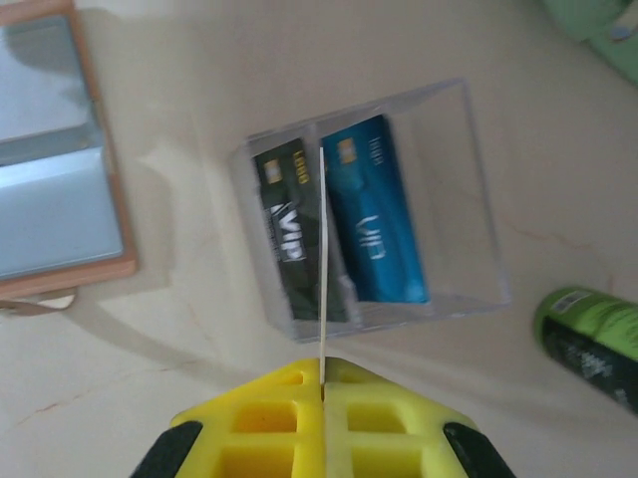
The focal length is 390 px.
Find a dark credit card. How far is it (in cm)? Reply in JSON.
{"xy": [286, 224], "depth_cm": 20.3}
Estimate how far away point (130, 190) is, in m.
0.228
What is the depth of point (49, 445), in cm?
24.2
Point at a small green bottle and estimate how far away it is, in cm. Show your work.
Pixel: (592, 343)
Edge pixels: (578, 375), (628, 301)
Span in the image = sqrt((628 - 578)**2 + (375 - 301)**2) = 89 px
Actual span ~ 4.5 cm
Depth = focal length * actual span / span in the image = 390 * 4.5 / 89 = 19.7 cm
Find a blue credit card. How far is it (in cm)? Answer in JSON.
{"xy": [375, 220], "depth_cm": 18.4}
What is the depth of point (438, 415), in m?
0.065
